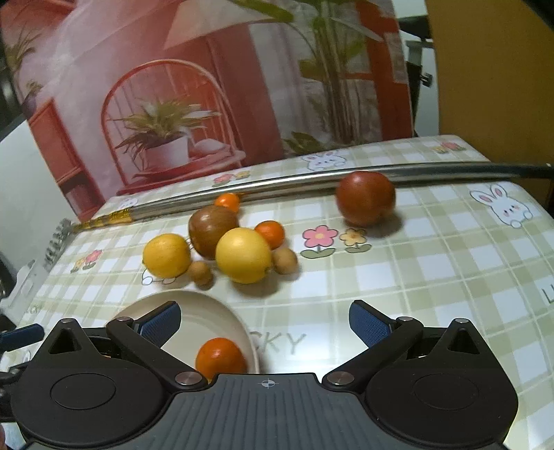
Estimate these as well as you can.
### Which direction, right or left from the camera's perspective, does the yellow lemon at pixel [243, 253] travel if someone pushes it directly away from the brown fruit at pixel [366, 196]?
left

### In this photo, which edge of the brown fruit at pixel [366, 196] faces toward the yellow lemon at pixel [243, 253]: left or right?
left

